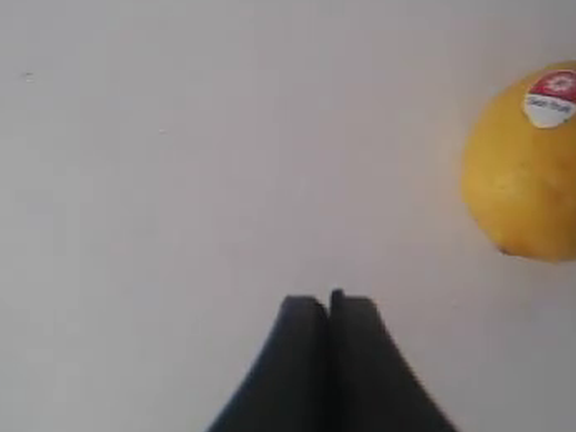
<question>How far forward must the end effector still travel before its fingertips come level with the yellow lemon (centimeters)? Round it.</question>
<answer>Still 12 cm.</answer>
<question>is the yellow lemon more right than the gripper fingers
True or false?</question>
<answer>True</answer>
